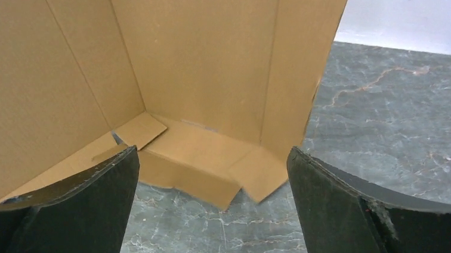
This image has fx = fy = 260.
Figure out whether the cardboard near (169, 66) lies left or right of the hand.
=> Left
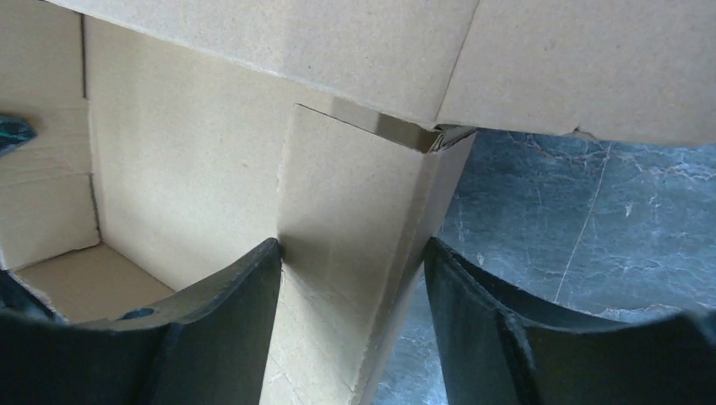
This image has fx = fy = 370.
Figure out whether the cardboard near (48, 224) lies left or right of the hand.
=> Left
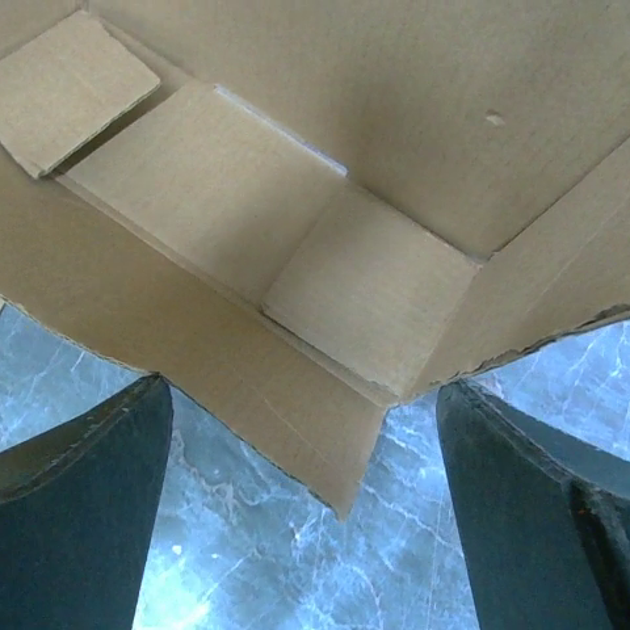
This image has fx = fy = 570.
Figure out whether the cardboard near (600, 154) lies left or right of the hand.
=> Right
